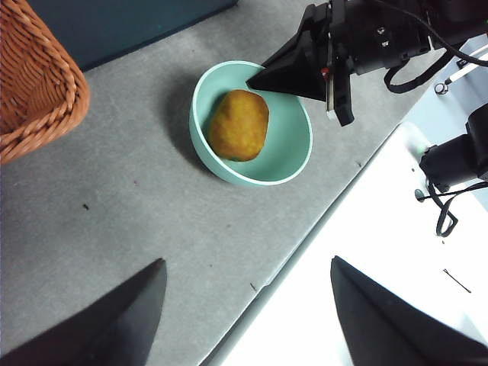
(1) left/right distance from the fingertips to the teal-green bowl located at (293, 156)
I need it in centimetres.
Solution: 4.2 centimetres right
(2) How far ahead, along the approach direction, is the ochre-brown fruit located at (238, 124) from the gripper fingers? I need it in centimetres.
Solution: about 20.7 centimetres
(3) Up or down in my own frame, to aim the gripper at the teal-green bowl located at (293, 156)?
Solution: down
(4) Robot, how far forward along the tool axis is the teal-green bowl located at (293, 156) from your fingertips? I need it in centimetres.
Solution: about 21.7 centimetres
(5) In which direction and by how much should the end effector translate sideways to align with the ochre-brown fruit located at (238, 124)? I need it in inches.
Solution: 0.5 inches left
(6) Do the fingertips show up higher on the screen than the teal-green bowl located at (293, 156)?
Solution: no
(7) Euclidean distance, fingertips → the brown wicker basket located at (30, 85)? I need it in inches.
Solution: about 9.0 inches
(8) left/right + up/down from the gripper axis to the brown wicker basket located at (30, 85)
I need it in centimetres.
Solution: 15.9 centimetres left, then 5.0 centimetres up
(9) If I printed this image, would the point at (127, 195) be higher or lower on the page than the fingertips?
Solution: higher
